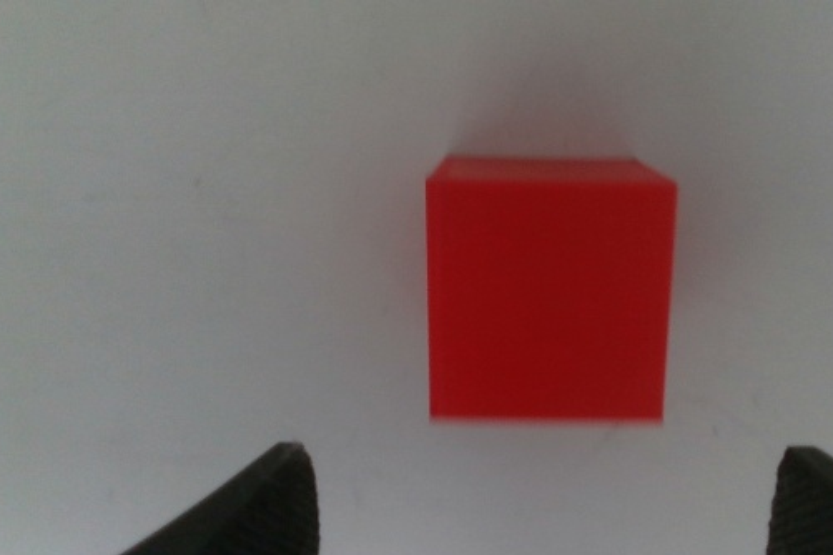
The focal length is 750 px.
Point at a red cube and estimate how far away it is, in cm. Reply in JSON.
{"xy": [549, 286], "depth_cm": 14.8}
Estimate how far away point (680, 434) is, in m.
0.211
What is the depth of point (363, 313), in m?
0.201
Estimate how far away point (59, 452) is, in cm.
21.0
